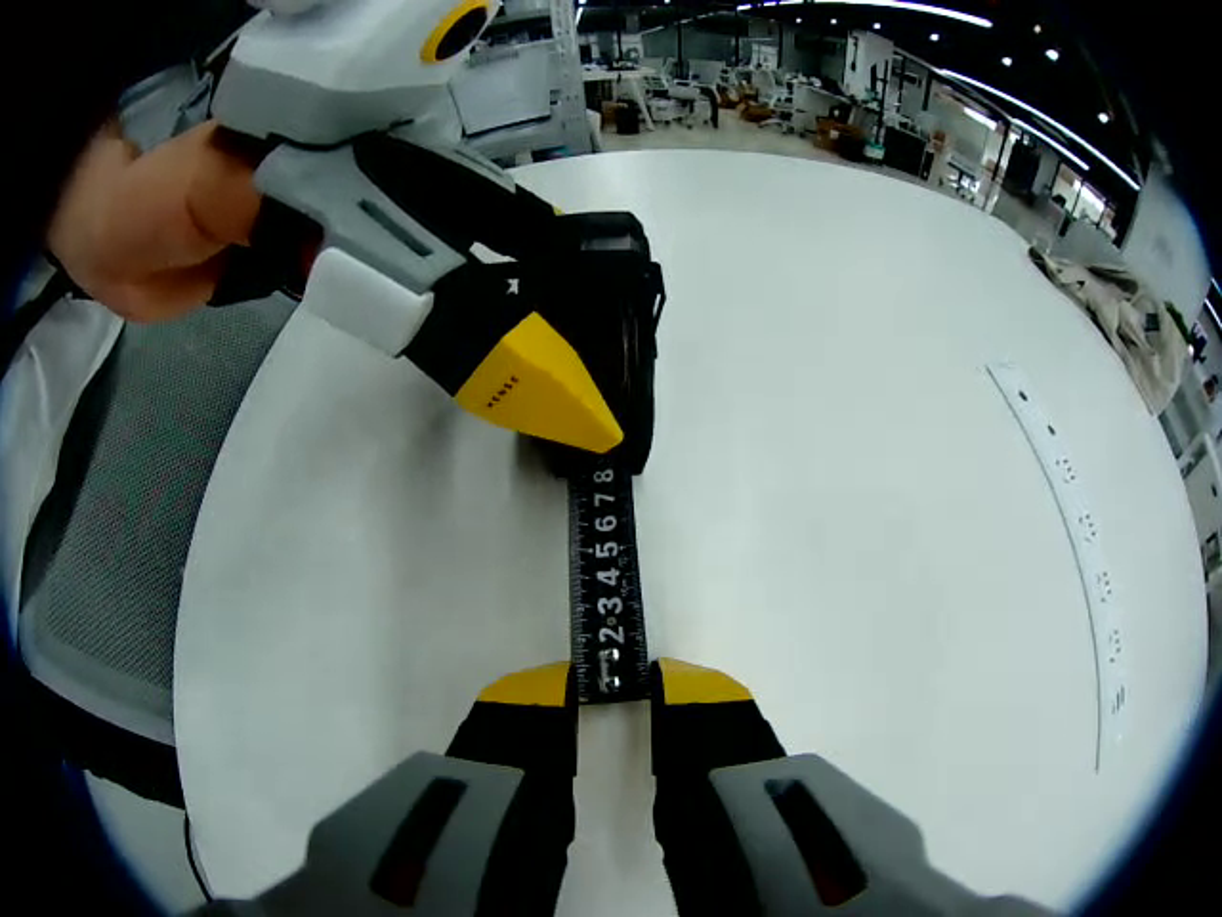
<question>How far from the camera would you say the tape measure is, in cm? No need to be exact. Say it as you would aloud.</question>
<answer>Thirteen centimetres</answer>
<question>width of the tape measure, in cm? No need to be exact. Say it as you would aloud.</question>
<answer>Two centimetres</answer>
